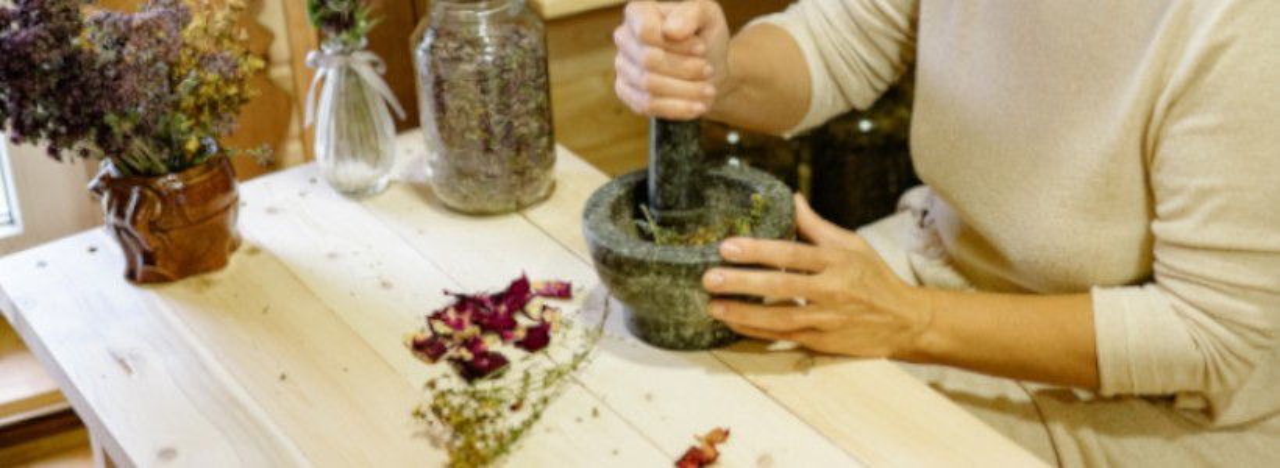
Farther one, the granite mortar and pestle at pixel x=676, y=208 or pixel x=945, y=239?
pixel x=945, y=239
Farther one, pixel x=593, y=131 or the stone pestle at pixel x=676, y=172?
pixel x=593, y=131
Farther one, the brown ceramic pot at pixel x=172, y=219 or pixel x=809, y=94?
pixel x=809, y=94
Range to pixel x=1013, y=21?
155.0cm
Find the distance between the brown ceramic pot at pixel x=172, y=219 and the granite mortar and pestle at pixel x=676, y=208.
40.4cm
